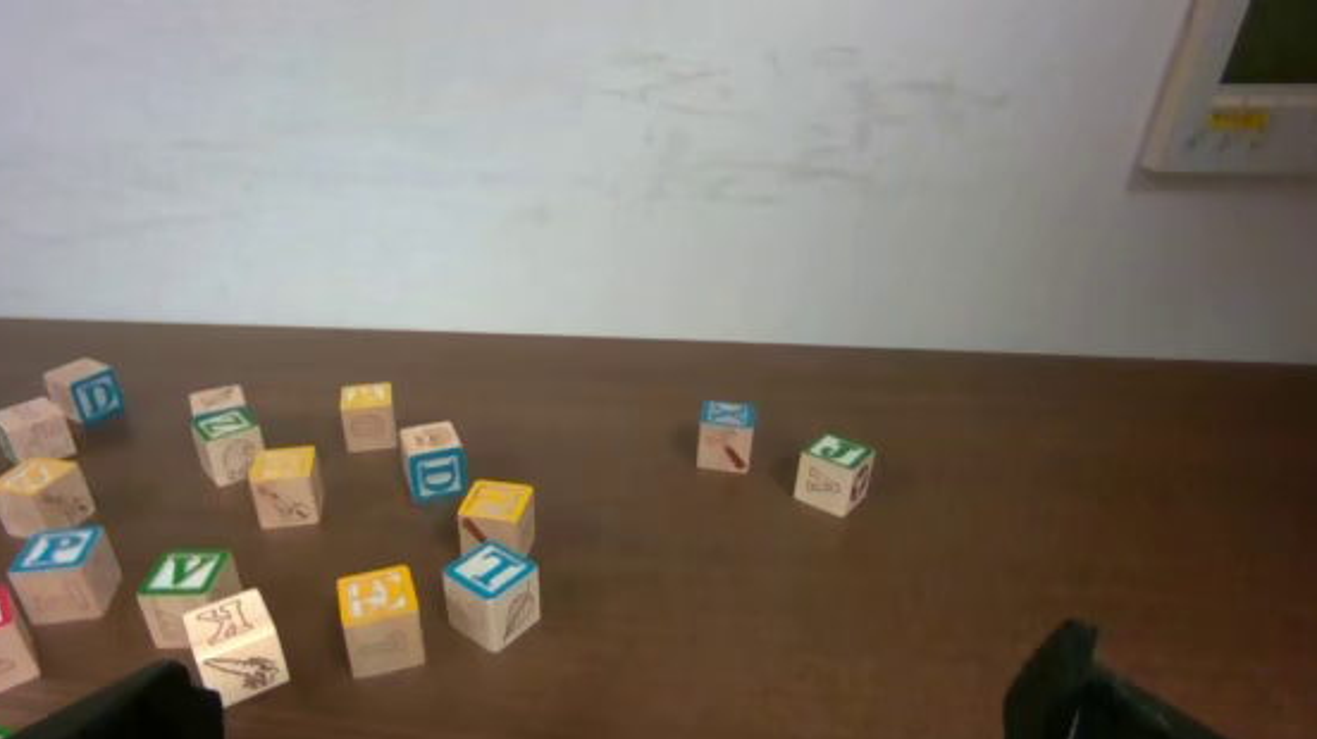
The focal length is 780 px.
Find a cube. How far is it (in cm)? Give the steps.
Pixel: (378, 597)
Endpoints: (371, 573), (391, 671)
Size in the image = sqrt((391 - 371)^2 + (671 - 573)^2) = 100 px
Physical size ≈ 4.1 cm
Depth = focal length * physical size / size in the image = 780 * 4.1 / 100 = 32.0 cm
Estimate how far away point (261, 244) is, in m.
0.631
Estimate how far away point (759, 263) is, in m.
0.599
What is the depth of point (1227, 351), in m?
0.591
